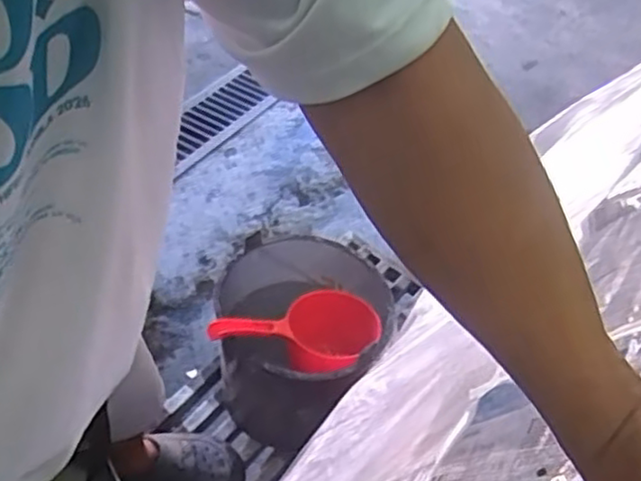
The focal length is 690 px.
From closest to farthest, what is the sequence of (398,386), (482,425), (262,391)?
1. (482,425)
2. (398,386)
3. (262,391)

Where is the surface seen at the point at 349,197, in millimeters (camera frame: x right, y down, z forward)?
(117, -173, 2781)

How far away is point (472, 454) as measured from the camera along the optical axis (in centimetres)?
51.5

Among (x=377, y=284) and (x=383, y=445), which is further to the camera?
(x=377, y=284)

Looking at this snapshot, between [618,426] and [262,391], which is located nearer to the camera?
[618,426]

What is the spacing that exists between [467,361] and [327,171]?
7.166 ft

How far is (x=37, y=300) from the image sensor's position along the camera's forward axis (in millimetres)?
387

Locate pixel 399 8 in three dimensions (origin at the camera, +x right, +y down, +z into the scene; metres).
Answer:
(0.034, -0.101, 0.299)

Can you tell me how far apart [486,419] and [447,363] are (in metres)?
0.211

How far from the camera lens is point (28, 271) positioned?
0.370 m

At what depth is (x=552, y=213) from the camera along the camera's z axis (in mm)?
341

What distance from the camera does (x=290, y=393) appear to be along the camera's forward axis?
1169 mm

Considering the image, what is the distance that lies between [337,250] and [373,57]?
3.259ft

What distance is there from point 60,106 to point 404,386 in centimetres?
63.4

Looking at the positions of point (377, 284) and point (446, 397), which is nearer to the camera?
point (446, 397)

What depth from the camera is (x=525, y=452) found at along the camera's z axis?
45.9cm

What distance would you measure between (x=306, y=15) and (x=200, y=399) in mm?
1185

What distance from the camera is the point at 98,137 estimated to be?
316 mm

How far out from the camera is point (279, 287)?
1.290 metres

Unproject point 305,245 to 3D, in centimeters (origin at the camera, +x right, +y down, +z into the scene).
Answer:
(-2.9, 0.9, 131.9)

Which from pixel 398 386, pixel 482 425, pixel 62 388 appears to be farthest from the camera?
pixel 398 386

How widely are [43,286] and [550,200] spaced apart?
272 mm

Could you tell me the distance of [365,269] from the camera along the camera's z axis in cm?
126.0
